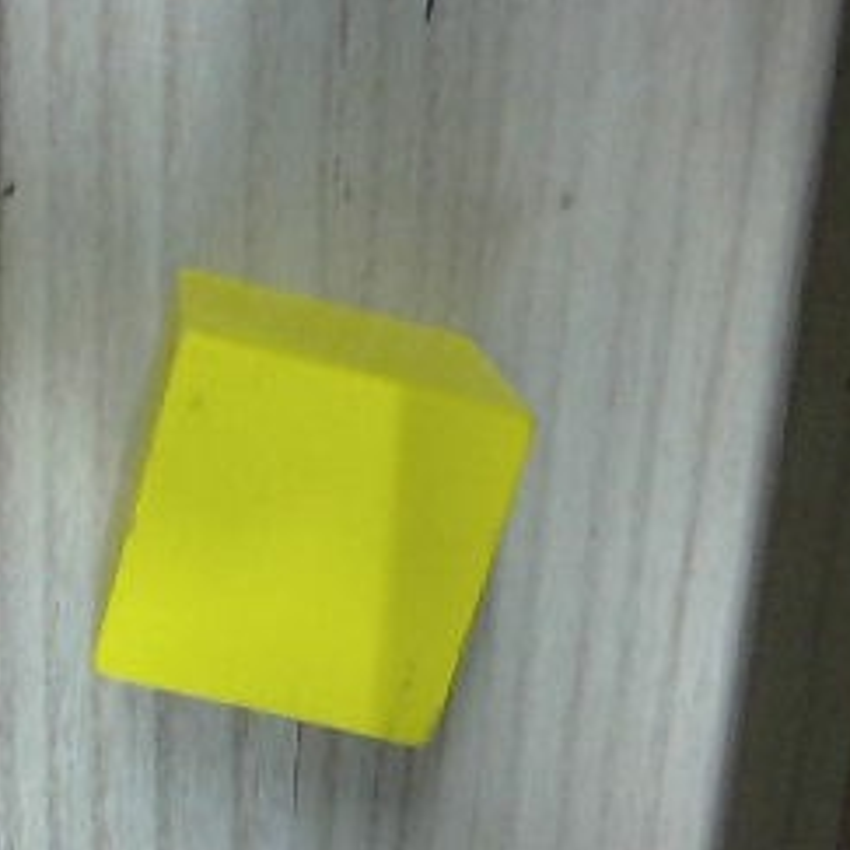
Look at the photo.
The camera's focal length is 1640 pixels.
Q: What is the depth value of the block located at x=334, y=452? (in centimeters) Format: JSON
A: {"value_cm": 21.9}
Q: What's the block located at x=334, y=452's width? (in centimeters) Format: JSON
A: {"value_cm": 5.0}
